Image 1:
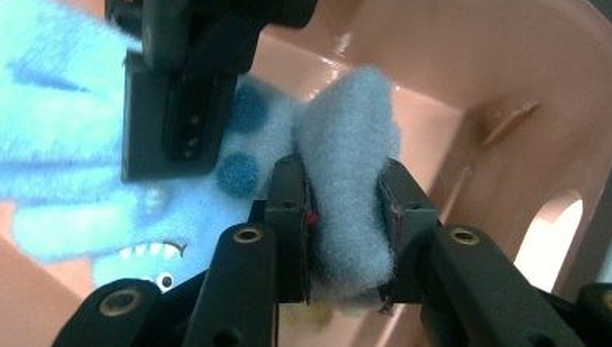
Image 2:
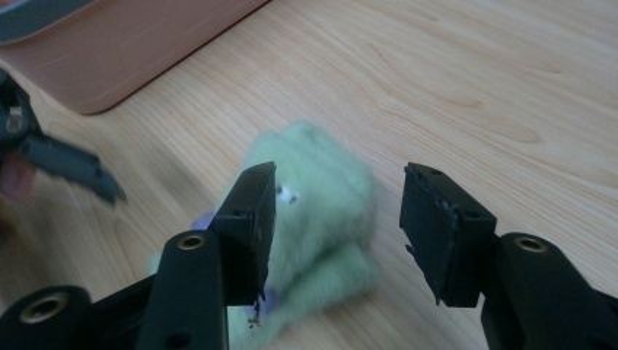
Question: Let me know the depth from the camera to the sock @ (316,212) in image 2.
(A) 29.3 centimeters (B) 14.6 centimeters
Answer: (B)

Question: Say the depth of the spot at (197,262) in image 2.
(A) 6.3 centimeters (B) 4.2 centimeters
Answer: (A)

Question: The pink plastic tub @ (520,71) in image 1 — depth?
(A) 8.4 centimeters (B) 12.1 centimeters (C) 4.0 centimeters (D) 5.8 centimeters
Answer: (B)

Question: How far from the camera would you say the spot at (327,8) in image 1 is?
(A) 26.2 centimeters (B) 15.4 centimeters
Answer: (B)

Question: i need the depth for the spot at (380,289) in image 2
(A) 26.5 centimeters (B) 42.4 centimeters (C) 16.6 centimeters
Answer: (C)

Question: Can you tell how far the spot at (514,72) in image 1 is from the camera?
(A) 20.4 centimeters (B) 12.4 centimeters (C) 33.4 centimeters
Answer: (B)

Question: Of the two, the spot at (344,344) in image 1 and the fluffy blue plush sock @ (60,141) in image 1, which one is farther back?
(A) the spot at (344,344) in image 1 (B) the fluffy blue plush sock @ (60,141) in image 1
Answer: (A)

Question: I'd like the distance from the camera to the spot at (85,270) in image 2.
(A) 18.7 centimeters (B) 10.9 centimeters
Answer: (A)

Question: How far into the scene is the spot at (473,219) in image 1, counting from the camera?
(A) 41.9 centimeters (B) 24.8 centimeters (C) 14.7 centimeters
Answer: (C)

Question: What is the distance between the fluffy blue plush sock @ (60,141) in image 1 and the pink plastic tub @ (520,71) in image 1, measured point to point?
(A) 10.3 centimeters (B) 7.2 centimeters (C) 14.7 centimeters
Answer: (C)

